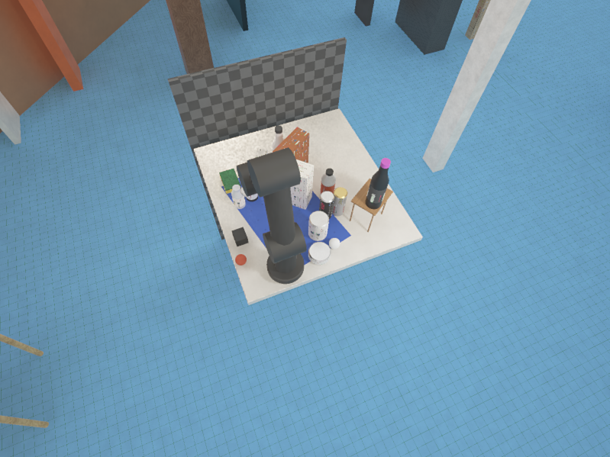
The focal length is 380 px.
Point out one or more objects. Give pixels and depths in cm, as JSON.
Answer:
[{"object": "block", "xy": [240, 236], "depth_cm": 146.1}, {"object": "bottle", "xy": [327, 181], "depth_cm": 150.9}, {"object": "can", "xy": [339, 201], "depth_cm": 146.8}]

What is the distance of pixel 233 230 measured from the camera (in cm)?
147.4

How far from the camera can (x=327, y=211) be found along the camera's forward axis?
4.904ft

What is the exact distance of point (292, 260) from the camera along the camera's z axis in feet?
4.339

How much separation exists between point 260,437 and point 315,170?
1.365 m

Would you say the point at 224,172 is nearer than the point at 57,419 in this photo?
Yes

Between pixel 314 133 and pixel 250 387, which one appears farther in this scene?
pixel 250 387

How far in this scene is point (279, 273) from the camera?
1.392 meters

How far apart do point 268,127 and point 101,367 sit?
1.574 meters

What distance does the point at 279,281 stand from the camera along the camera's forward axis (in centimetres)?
139.6

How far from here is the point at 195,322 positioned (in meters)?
2.234

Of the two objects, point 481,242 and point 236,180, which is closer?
point 236,180

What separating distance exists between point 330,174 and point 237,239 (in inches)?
17.09

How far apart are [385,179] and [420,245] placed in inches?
54.16

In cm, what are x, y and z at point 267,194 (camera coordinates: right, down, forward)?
(-10.1, -9.1, 103.5)

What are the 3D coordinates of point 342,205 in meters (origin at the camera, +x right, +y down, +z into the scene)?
(0.146, -0.090, 1.497)

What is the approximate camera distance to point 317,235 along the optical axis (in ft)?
4.792

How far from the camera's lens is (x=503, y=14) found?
1859 mm
